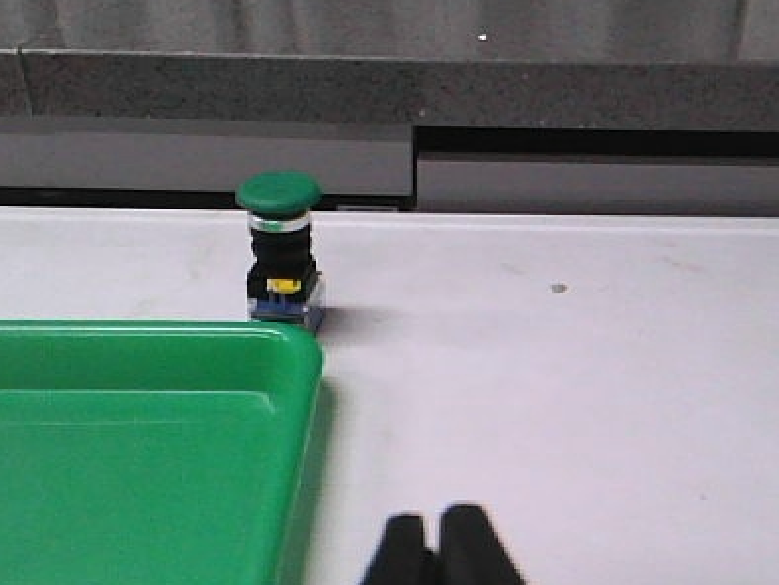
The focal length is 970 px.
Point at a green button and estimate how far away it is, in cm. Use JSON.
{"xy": [279, 192], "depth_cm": 43.9}
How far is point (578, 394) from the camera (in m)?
0.436
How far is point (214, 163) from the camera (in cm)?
59.8
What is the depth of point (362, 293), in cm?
51.4
